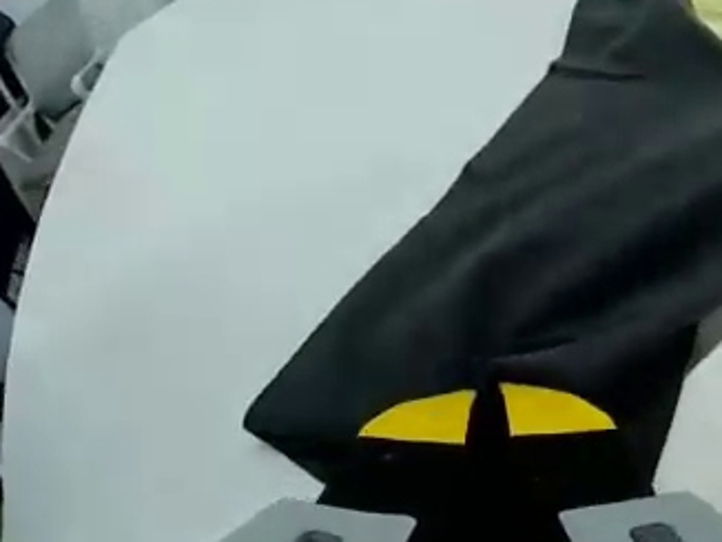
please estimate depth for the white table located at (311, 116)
26.2 cm

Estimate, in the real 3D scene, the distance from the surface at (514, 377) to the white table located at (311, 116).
20.0 cm

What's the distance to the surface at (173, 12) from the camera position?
70.6 cm

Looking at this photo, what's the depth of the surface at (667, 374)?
10.3 cm

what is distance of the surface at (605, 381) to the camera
10.6 cm

